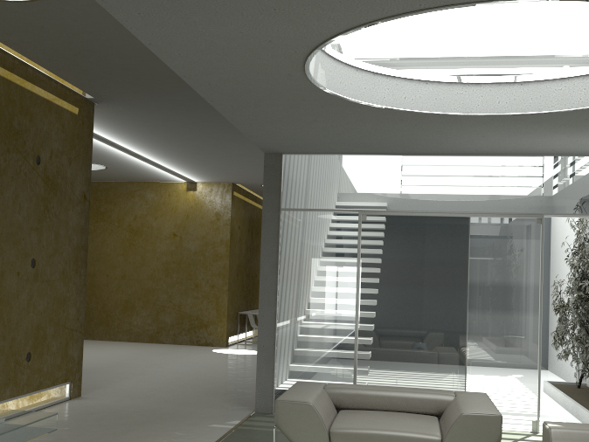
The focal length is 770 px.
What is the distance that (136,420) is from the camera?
23.6 feet

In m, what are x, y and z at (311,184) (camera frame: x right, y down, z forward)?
(0.17, -0.37, 8.05)

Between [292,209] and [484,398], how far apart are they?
3114mm

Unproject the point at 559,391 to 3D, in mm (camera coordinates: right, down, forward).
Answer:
(3206, 2071, 9462)

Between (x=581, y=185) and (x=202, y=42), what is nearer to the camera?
(x=202, y=42)

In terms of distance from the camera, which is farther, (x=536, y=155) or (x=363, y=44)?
(x=536, y=155)

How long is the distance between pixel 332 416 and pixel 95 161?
8.85 metres

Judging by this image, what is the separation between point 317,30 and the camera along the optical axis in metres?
4.14

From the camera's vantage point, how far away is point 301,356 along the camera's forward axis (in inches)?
312

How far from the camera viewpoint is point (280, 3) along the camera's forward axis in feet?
12.3

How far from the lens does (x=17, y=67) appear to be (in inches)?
276

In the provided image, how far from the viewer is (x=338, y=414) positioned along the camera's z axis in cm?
561

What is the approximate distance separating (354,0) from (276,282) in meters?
4.66

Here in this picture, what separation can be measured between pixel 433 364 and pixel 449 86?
9.72 ft

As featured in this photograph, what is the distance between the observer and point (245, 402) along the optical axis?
8.57 m

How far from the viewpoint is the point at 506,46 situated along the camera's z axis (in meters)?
5.24

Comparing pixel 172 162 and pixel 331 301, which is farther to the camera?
pixel 172 162

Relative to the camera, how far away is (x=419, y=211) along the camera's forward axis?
7810mm

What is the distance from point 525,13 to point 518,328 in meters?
3.84

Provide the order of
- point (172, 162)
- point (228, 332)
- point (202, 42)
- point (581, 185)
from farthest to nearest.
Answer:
point (228, 332) → point (172, 162) → point (581, 185) → point (202, 42)

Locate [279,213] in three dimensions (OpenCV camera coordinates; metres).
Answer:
(-0.16, -0.08, 8.08)

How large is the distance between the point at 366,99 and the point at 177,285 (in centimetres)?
1044

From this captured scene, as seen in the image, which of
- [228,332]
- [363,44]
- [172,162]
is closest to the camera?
[363,44]
